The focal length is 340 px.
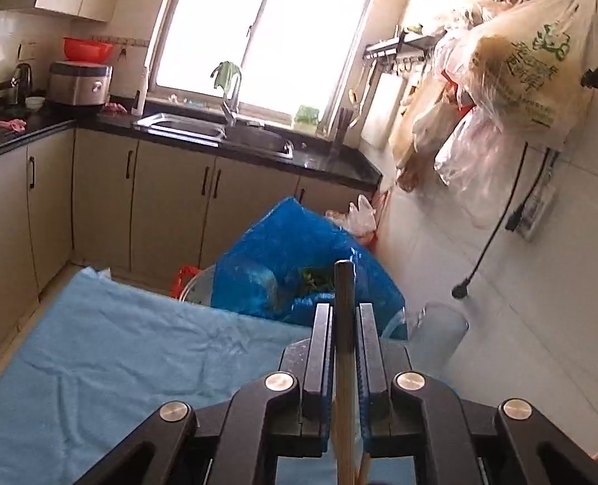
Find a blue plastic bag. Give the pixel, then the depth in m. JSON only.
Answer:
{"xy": [292, 265], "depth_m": 0.872}

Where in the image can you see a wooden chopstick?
(344, 411)

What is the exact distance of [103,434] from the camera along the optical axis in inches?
12.60

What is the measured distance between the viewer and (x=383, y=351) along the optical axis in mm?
95

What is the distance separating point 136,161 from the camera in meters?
1.374

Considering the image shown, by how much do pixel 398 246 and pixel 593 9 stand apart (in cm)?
94.1

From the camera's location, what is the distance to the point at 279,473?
0.351 meters

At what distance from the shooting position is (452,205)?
2.780ft

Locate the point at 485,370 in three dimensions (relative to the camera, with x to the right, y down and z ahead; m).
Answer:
(0.372, 0.270, 0.594)

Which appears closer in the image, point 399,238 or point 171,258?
point 399,238

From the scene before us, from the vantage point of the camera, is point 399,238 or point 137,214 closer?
point 399,238

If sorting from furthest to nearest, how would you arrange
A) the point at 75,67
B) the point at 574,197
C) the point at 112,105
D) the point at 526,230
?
the point at 112,105
the point at 75,67
the point at 526,230
the point at 574,197

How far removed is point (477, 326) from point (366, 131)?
1251 millimetres

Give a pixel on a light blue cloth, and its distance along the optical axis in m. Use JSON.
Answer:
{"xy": [124, 383], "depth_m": 0.401}

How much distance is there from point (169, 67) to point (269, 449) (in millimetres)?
2180

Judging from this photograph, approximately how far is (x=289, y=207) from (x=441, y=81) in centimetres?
51.7

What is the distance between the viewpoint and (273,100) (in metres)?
1.899

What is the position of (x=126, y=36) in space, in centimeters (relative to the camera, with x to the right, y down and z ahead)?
(-105.7, -116.6, 156.0)

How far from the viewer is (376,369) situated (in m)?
0.087

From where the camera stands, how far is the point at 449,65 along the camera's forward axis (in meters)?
0.535
